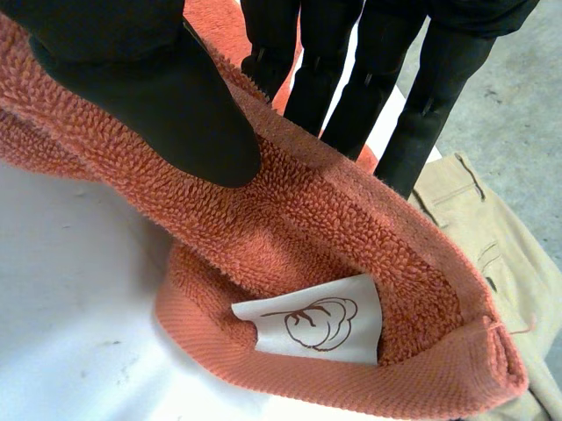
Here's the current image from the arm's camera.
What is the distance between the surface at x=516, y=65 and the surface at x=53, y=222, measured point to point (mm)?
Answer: 596 mm
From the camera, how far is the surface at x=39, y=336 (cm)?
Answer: 11.7 cm
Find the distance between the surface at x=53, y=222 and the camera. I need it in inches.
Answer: 5.3 in
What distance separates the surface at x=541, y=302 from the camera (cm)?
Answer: 31.9 cm
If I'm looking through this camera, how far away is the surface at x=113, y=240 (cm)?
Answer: 14.7 cm
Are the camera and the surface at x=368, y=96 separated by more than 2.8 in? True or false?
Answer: true
